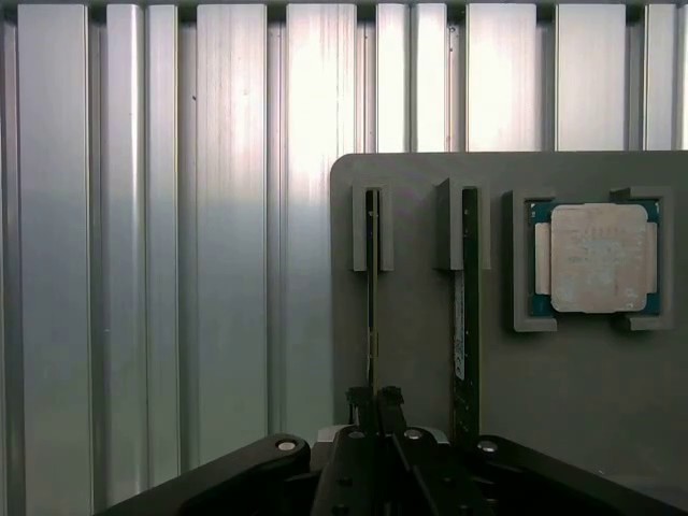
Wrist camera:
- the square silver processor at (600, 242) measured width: 4cm.
